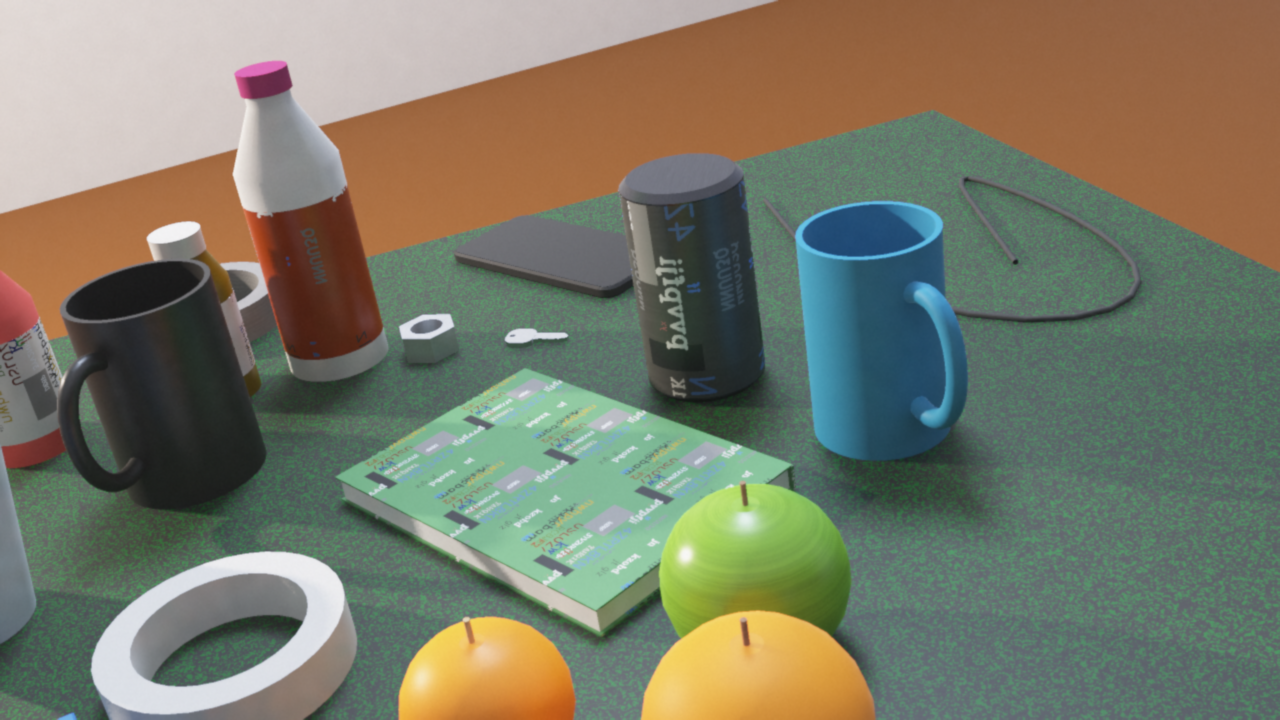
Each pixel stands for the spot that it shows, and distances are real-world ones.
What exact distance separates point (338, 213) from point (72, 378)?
192mm

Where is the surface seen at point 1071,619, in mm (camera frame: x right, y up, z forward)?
(173, -104, 557)

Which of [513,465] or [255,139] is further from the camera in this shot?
[255,139]

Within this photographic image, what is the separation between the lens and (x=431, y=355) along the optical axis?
0.842m

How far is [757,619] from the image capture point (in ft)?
1.545

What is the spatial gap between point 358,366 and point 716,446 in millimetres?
267

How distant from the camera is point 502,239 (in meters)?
0.987

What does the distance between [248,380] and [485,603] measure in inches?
11.37

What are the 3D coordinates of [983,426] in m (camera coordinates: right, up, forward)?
(0.172, -0.033, 0.693)

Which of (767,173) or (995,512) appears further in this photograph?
(767,173)

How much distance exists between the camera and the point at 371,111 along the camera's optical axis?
166.65 inches

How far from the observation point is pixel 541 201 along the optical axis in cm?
332.8

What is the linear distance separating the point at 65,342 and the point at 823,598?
0.643 metres

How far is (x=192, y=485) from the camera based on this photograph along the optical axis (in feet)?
2.395

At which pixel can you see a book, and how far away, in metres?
[554, 492], 0.669 metres

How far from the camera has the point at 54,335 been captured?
3023 millimetres

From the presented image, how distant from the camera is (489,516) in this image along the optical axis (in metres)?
0.658

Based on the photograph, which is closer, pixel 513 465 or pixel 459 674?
pixel 459 674

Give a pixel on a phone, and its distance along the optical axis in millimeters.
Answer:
[553,255], 947 millimeters
